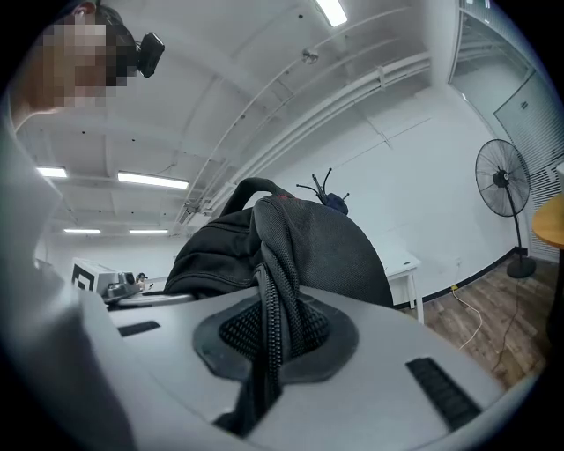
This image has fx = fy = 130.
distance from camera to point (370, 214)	1.51 m
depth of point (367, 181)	1.52 m
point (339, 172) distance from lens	1.74 m
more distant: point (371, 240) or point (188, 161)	point (188, 161)
